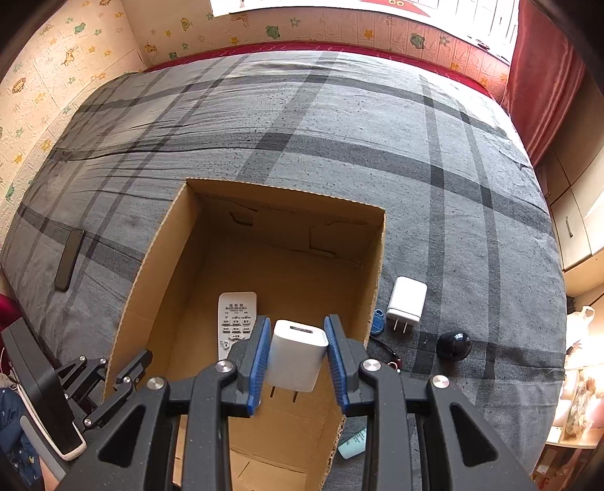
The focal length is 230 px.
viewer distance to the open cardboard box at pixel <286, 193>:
8.4 in.
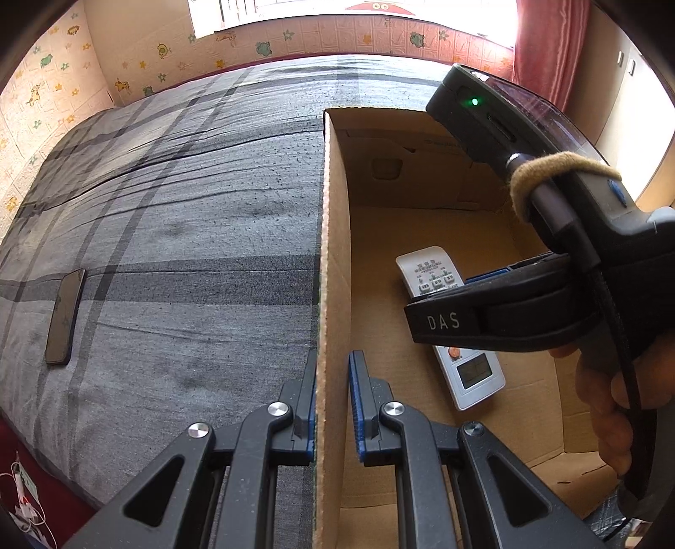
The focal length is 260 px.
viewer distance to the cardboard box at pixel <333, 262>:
4.3 in.
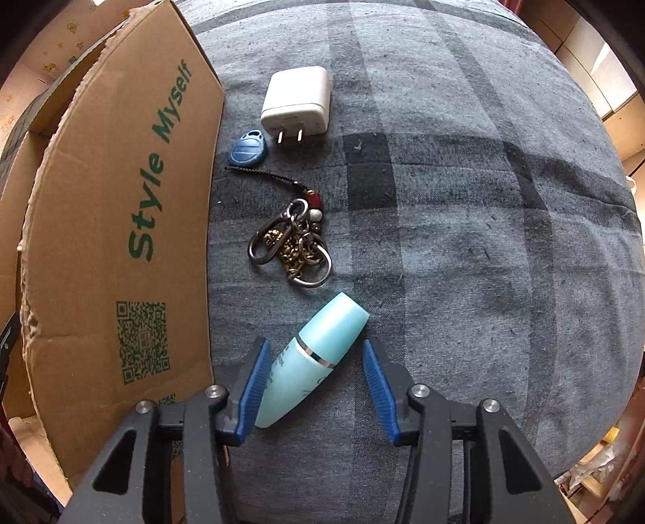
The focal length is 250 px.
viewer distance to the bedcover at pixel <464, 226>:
4.8 in.
